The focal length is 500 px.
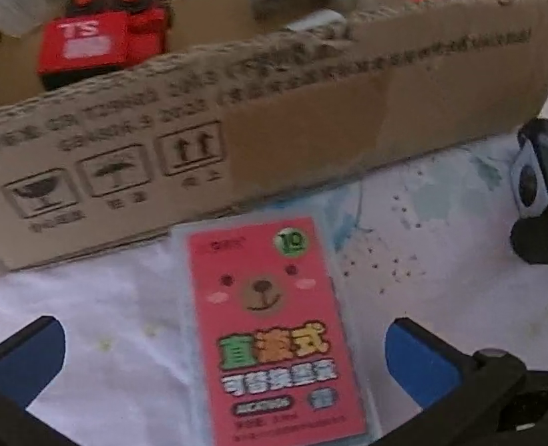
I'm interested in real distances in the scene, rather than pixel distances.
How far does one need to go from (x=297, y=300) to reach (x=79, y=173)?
7.9 cm

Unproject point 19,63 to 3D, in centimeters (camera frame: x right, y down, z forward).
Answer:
(-12.3, -7.8, 21.1)

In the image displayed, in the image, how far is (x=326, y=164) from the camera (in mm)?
177

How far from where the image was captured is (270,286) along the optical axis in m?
0.162

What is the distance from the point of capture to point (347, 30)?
0.422 ft

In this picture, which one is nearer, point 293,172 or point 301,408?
point 301,408

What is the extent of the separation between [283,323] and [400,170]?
0.085 m

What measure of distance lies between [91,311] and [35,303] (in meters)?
0.022

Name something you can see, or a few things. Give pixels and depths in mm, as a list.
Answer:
- pink refill pack (276, 337): 153 mm

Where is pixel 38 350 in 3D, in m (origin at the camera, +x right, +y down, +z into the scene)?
(-0.060, 0.034, 0.115)

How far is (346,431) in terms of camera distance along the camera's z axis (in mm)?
139

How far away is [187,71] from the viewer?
4.77 inches

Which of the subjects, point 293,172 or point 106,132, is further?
point 293,172

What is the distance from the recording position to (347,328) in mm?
166

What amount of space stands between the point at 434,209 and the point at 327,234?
0.046 metres

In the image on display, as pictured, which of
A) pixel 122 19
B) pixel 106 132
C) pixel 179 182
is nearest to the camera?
pixel 106 132

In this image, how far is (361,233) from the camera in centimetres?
18.5

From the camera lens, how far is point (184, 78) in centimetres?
12.2
